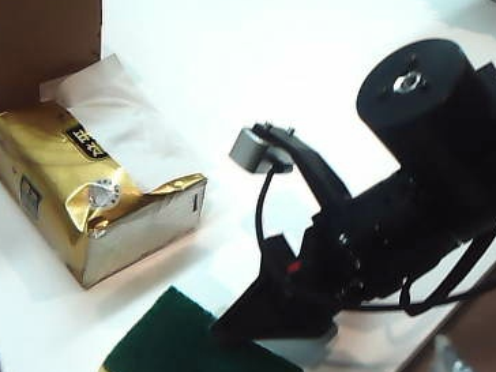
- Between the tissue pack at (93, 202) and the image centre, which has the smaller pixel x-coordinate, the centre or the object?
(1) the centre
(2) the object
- (2)
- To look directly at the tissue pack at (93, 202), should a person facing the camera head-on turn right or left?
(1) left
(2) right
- (2)
